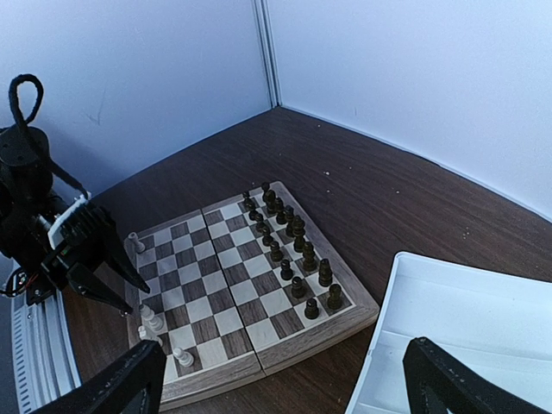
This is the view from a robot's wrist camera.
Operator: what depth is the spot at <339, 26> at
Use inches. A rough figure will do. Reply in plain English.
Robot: Approximately 23 inches.
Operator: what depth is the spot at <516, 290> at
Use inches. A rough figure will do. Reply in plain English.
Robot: Approximately 11 inches.
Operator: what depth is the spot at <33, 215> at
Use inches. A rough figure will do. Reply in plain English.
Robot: Approximately 9 inches.
